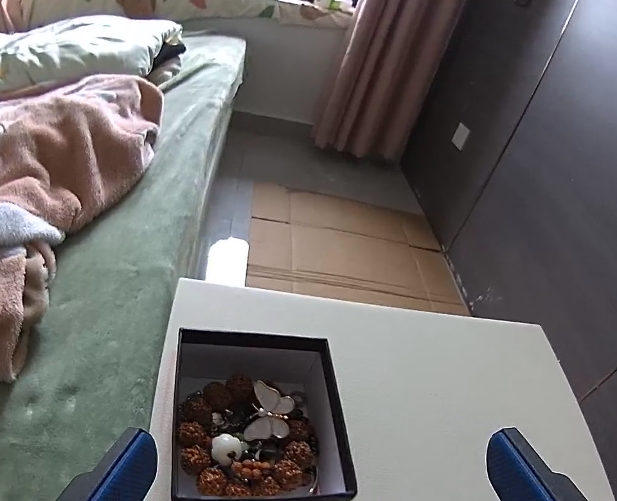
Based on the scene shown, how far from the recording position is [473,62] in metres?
1.332

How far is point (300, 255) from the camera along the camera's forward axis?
1.167m

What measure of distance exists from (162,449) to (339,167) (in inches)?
61.84

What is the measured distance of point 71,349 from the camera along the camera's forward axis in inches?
10.66

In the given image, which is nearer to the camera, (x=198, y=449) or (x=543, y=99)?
(x=198, y=449)

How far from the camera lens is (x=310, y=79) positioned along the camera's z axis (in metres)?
1.644

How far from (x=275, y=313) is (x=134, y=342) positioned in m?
0.131

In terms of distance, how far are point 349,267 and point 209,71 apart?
2.272 feet

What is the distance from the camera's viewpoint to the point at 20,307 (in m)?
0.244

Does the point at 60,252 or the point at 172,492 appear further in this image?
the point at 60,252

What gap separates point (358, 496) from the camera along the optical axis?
0.241 metres

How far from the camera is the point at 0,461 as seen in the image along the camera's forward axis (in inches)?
7.14

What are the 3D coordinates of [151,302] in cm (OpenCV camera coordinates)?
(-14.2, 4.4, 33.6)

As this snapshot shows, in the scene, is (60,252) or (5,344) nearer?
(5,344)

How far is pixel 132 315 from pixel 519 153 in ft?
3.642

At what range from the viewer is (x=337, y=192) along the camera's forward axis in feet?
5.000

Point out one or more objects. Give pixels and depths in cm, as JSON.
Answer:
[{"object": "white butterfly brooch", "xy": [270, 408], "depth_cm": 24.4}, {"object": "bed", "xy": [110, 268], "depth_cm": 34.9}, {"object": "white round bead", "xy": [227, 447], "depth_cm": 21.2}, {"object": "white table", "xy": [432, 447], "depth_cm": 28.6}]

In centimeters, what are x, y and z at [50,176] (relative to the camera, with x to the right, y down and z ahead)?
(-28.6, -9.4, 37.1)
